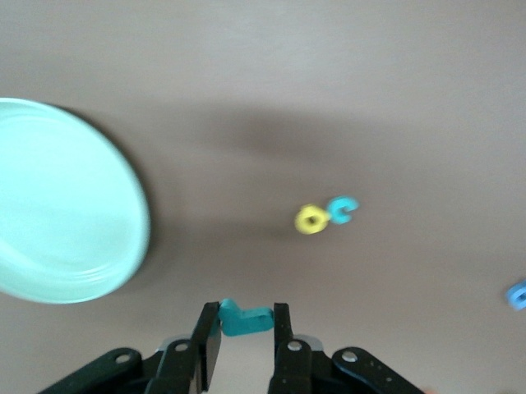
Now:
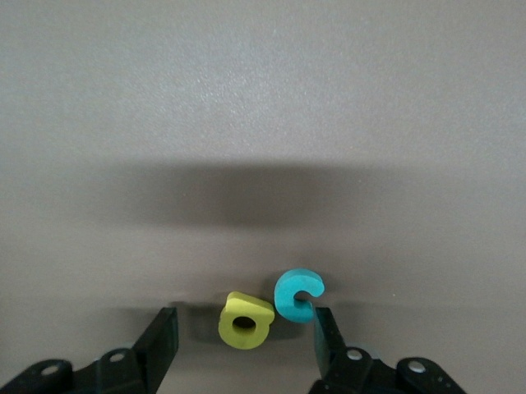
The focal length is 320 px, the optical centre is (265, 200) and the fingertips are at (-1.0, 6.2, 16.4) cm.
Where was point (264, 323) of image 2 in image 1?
[324, 220]
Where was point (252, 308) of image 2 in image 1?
[317, 212]
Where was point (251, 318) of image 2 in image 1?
[315, 217]
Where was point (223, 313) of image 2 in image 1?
[297, 215]
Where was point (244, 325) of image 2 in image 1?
[310, 221]
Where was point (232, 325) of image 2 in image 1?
[303, 221]
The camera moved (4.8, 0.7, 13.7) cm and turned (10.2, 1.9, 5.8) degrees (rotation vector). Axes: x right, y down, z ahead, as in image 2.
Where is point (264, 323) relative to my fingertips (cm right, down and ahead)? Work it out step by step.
Same point in image 1: (324, 220)
Lens distortion: small
Corrected for the turn = (324, 220) rotated by (-10.2, -1.9, -5.8) degrees = (319, 272)
Parallax in x = 319 - 264 = 55 px
Pixels from centre = 319 - 265 = 54 px
Depth = (focal length * move right - pixels from centre * move ahead) / parallax = (320 * 4.8 - 54 * 13.7) / 55 = (1536 - 739.8) / 55 = 796.2 / 55 = 14.5 cm
Right of the camera = (x - centre x) * depth / focal length = (264 - 265) * 14.5 / 320 = 0.0 cm
Down from the camera = (y - centre y) * depth / focal length = (323 - 200) * 14.5 / 320 = 5.6 cm
Offset = (right, down, depth) - fingertips = (0.0, 5.6, 14.5) - (-1.0, 6.2, 16.4) = (1.0, -0.6, -1.9) cm
Is that point where the fingertips would close? yes
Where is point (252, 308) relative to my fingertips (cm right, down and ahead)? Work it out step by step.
Same point in image 1: (317, 212)
Lens distortion: small
Corrected for the turn = (317, 212) rotated by (-10.2, -1.9, -5.8) degrees = (311, 265)
Parallax in x = 311 - 252 = 59 px
Pixels from centre = 311 - 265 = 46 px
Depth = (focal length * move right - pixels from centre * move ahead) / parallax = (320 * 4.8 - 46 * 13.7) / 59 = (1536 - 630.2) / 59 = 905.8 / 59 = 15.4 cm
Right of the camera = (x - centre x) * depth / focal length = (252 - 265) * 15.4 / 320 = -0.6 cm
Down from the camera = (y - centre y) * depth / focal length = (308 - 200) * 15.4 / 320 = 5.2 cm
Offset = (right, down, depth) - fingertips = (-0.6, 5.2, 15.4) - (-1.0, 6.2, 16.4) = (0.4, -1.0, -1.0) cm
Is that point where the fingertips would close? maybe
